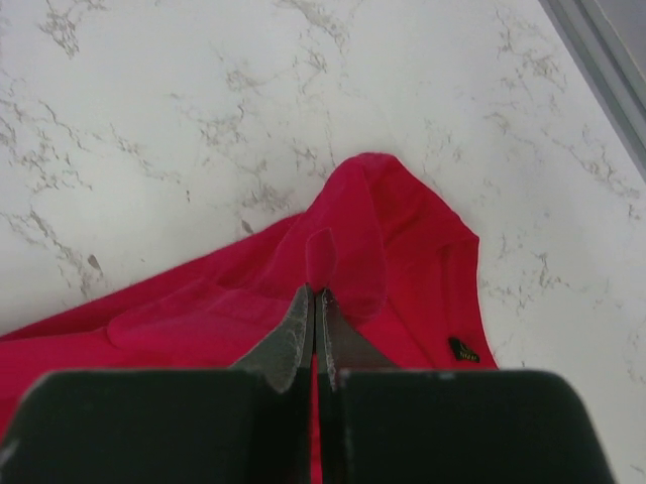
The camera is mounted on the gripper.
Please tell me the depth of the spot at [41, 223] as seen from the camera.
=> 0.322 m.
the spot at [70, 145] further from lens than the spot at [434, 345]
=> Yep.
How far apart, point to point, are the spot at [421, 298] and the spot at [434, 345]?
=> 0.032 m.
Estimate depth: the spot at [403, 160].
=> 0.296 m.
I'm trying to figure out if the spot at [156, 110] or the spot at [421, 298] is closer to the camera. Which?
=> The spot at [421, 298].
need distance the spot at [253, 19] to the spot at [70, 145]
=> 0.187 m.
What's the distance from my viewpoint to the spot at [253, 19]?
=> 0.326 m.
